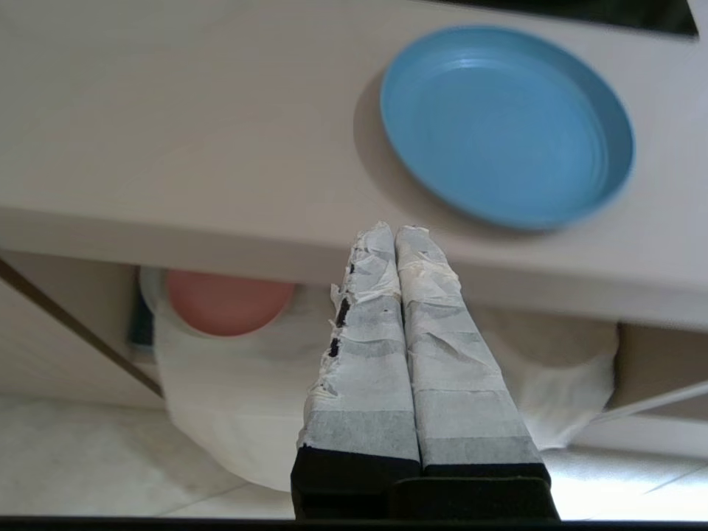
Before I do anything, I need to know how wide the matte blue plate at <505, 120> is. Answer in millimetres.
201 mm
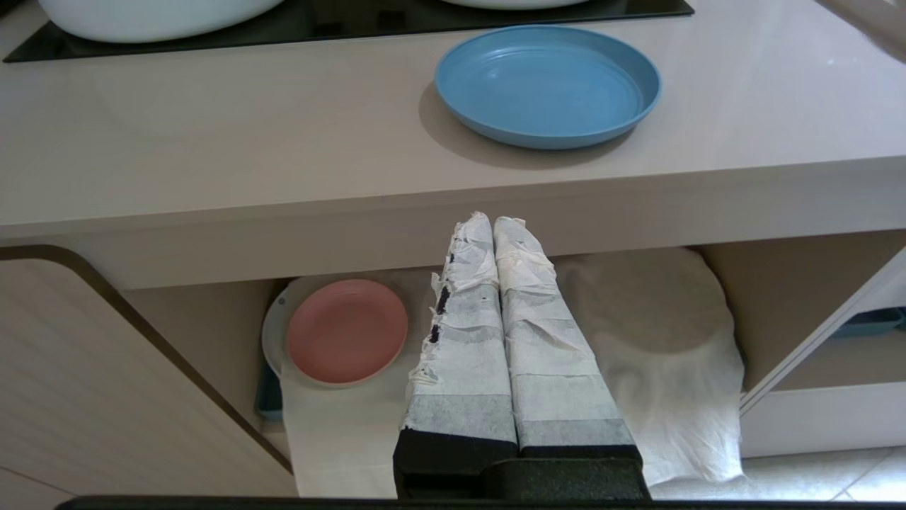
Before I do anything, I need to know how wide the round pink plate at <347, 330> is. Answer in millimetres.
198 mm
